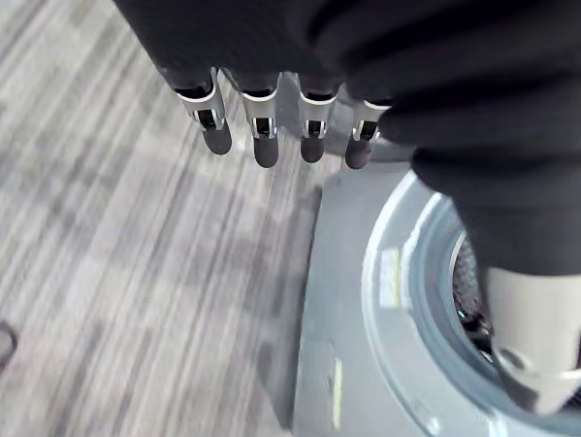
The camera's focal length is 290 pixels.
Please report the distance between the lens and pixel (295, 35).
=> 6.2 centimetres
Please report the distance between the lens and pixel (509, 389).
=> 11.5 centimetres
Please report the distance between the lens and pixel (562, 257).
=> 6.4 centimetres
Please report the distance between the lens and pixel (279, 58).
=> 7.1 centimetres
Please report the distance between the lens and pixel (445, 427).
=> 29.8 centimetres
